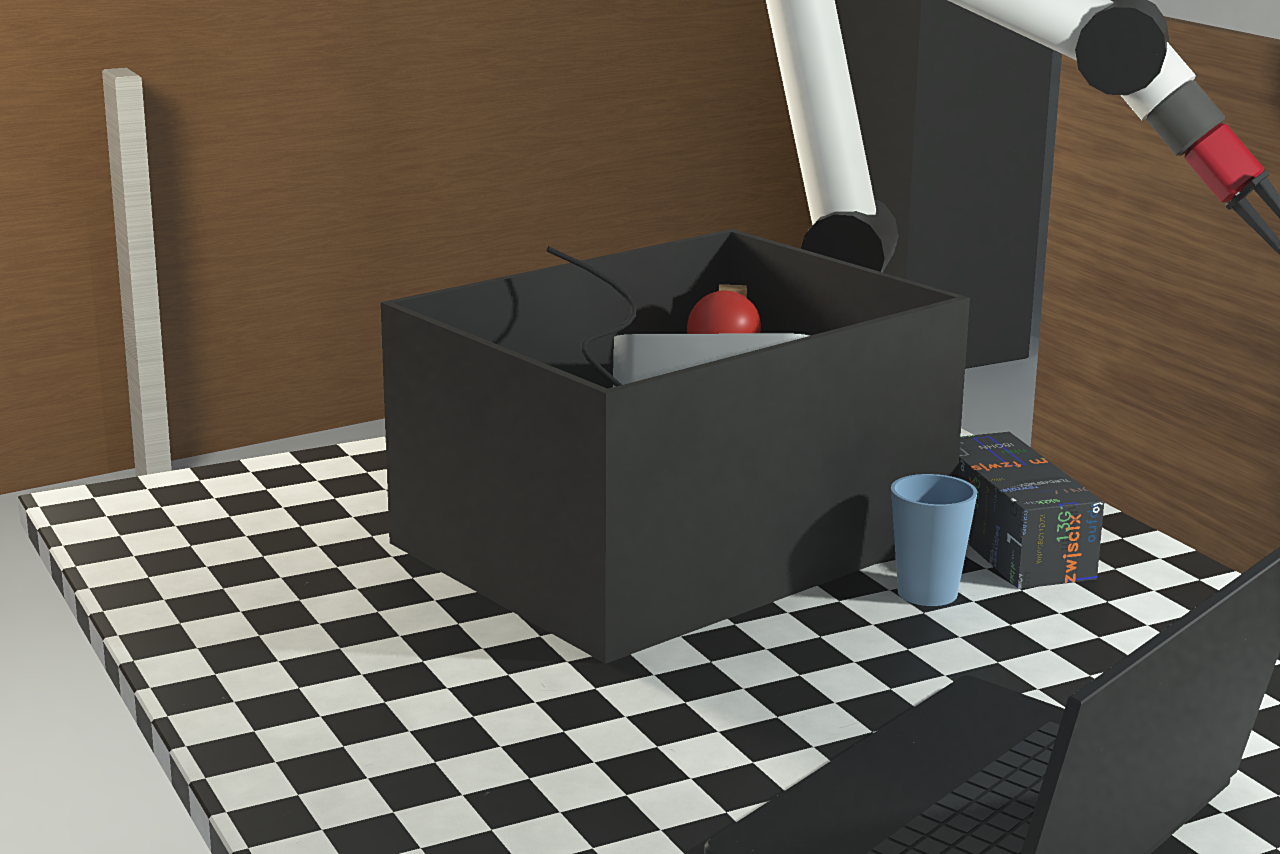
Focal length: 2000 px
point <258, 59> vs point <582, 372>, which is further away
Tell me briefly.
Measured from the camera, the farther of point <258, 59> and point <582, 372> is point <258, 59>.
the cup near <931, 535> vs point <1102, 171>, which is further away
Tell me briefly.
Measured from the camera, the farther of the cup near <931, 535> and point <1102, 171> is point <1102, 171>.
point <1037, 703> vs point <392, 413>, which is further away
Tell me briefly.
Measured from the camera, the farther of point <1037, 703> and point <392, 413> is point <392, 413>.
